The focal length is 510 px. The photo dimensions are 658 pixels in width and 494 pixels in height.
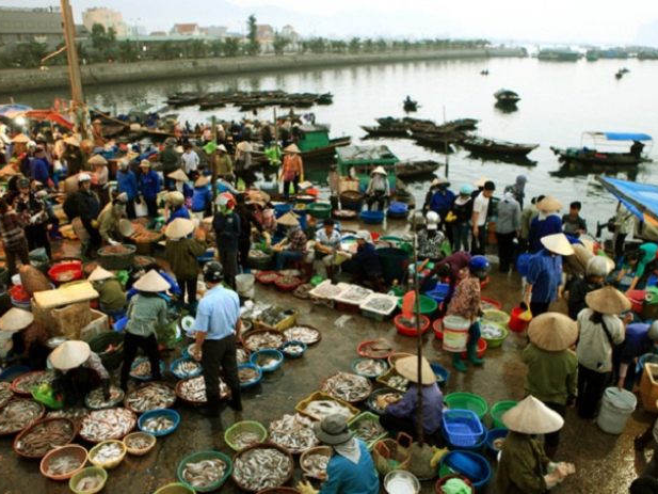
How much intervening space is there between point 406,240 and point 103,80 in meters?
63.3

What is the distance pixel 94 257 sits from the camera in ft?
34.1

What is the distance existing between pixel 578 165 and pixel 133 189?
23.6 metres

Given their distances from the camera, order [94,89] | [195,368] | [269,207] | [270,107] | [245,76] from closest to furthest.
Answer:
1. [195,368]
2. [269,207]
3. [270,107]
4. [94,89]
5. [245,76]

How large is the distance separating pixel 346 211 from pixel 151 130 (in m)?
18.3

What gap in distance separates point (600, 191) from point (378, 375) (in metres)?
22.4

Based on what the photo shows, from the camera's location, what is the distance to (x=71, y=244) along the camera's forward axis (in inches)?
441

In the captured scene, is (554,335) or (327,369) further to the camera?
(327,369)

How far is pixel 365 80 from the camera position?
7932cm

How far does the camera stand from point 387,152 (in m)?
16.1

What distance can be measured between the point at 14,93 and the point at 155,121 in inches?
1289

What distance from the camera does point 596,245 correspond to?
9671 millimetres

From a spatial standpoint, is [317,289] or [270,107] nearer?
[317,289]

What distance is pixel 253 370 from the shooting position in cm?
663

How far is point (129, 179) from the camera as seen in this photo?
38.0 ft

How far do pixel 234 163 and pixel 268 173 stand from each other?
490 cm

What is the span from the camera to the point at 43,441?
5482 millimetres

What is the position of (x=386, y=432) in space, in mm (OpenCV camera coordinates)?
(616, 1984, 5448)

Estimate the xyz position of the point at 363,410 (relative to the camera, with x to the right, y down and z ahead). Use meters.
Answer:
(0.41, 1.94, 6.06)

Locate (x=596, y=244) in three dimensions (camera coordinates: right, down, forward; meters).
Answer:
(5.18, -0.04, 9.81)

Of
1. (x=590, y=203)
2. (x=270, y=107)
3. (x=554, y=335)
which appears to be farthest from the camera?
(x=270, y=107)

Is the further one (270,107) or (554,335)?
(270,107)

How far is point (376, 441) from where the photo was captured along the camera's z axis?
204 inches
